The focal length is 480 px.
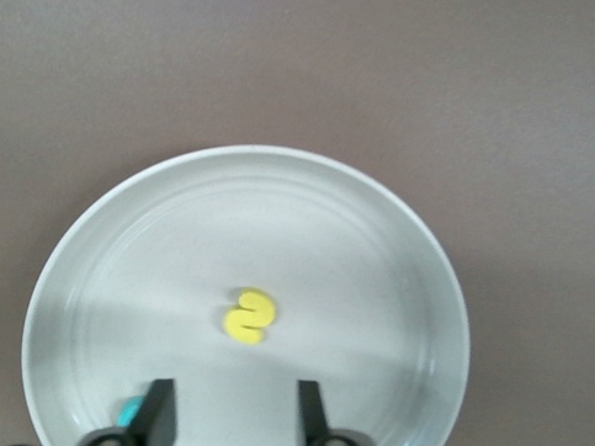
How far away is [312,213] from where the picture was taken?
218mm

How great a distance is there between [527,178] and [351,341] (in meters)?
0.117

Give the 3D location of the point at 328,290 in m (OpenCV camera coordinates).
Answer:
(0.014, 0.032, 0.230)

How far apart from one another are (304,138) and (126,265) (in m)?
0.100

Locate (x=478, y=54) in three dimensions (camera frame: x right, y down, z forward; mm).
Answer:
(83, -77, 225)

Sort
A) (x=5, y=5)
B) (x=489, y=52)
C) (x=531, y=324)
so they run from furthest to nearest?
(x=531, y=324)
(x=489, y=52)
(x=5, y=5)

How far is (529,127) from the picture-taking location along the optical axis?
0.234 meters

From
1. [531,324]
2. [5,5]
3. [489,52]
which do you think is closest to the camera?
[5,5]

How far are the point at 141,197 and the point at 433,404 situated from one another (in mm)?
168

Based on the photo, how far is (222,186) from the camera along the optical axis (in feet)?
0.684

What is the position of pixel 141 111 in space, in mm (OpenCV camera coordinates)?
(-70, -50, 209)

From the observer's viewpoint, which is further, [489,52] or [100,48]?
[489,52]

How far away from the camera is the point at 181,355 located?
0.742 feet

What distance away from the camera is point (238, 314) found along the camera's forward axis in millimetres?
223

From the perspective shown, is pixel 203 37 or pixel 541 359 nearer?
pixel 203 37

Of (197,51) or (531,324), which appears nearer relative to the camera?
(197,51)

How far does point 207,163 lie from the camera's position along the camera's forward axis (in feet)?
0.650

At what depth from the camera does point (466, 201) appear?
237 millimetres

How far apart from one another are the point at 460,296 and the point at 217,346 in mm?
115

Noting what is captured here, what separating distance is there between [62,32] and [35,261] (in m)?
0.103

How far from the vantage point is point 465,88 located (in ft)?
0.745

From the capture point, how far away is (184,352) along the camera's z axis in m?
0.226

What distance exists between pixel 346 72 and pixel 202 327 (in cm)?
13.6
